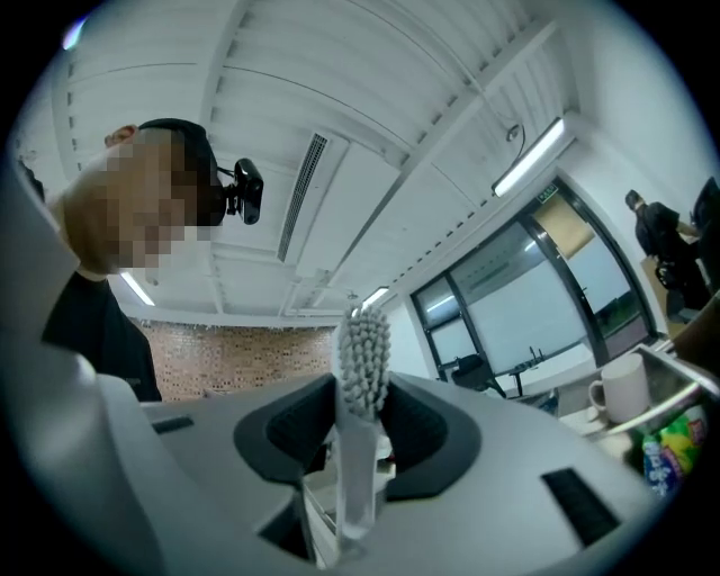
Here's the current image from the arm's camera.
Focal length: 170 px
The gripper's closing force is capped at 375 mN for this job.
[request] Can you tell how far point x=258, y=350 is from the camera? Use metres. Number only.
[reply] 3.09
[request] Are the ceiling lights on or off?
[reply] They are on.
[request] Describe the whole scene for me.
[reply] A gripper holds a brush with pale bristles in the middle of a fisheye view of a white-ceilinged room. A person in dark clothes with a device on their head is on the left, and another person in black stands on the far right. There are large dark-framed windows, a brick-patterned wall and a white mug in view.
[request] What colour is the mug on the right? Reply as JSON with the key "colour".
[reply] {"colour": "white"}
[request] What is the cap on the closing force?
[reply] 375 mN
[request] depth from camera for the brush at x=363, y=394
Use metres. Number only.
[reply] 0.08
